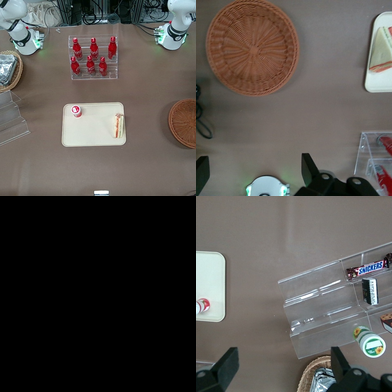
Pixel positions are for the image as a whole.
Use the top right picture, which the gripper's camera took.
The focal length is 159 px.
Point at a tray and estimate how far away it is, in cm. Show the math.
Location: (388, 84)
Endpoints: (386, 12), (386, 92)
Apparent size = 92 − 12 = 80 px
Physical size ≈ 27.3 cm
Distance from the camera = focal length × physical size ÷ apparent size = 159 × 27.3 ÷ 80 = 54.3 cm
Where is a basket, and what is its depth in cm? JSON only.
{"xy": [253, 47], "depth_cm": 53.2}
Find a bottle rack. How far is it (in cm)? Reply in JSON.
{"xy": [384, 159], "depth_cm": 67.8}
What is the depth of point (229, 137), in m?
0.660
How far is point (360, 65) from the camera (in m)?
0.564
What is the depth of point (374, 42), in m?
0.535
